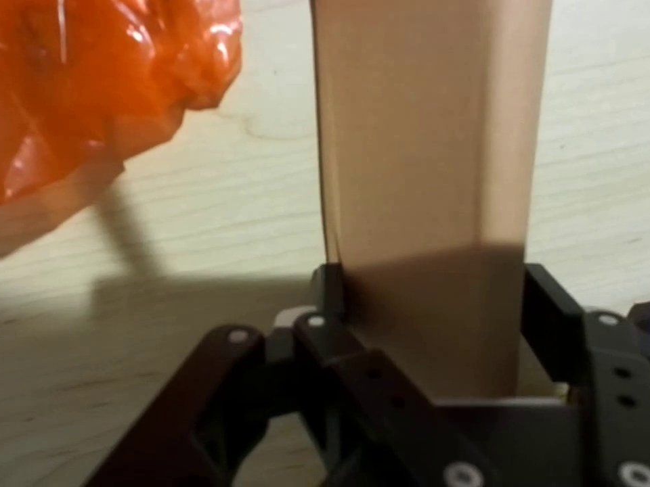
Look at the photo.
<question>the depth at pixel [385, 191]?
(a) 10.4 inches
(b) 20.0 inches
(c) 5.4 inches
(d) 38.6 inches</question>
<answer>c</answer>
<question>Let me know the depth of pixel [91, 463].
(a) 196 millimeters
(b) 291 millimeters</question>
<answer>a</answer>
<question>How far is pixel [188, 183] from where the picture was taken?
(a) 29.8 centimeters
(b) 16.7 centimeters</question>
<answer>b</answer>
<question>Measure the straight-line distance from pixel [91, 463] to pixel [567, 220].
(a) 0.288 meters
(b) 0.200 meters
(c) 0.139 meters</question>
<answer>b</answer>
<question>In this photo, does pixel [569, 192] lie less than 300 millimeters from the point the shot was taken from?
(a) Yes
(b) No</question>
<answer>a</answer>
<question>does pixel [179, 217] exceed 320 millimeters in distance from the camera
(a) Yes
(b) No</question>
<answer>b</answer>
